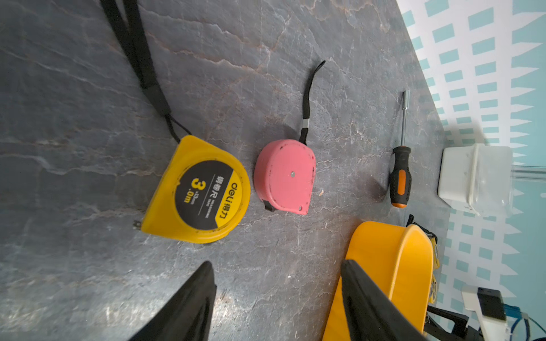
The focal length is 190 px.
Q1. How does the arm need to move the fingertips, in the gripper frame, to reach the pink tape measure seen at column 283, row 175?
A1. 0.007m right; 0.009m up; 0.075m forward.

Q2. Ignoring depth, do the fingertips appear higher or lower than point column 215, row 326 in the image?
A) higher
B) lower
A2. A

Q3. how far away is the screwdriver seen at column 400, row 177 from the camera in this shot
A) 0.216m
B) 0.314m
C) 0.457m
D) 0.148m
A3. B

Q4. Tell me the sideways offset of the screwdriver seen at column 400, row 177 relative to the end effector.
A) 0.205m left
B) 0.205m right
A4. B

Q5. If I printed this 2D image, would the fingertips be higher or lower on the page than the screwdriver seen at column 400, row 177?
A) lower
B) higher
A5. A

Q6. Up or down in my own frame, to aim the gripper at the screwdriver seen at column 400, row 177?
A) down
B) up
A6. A

